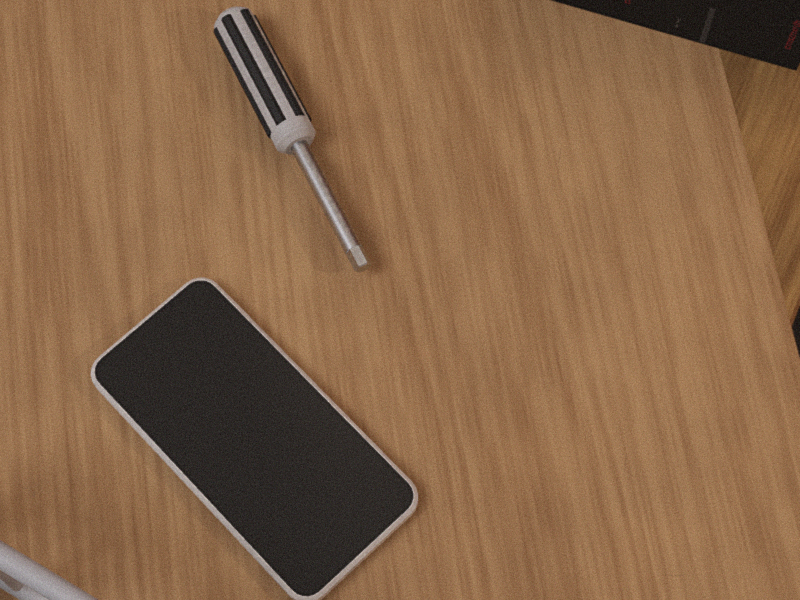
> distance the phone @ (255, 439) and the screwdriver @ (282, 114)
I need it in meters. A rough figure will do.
~0.16m
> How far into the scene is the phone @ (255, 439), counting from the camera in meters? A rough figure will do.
About 0.72m from the camera.
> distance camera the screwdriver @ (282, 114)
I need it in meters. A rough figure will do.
It's roughly 0.76m from the lens.
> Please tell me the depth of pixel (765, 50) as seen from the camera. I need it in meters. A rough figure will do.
Close to 0.79m.
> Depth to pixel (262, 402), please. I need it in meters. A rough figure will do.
About 0.72m.
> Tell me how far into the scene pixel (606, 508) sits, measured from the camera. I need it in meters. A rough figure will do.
Somewhere near 0.71m.
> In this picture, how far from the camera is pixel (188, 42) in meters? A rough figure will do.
Estimated at 0.80m.
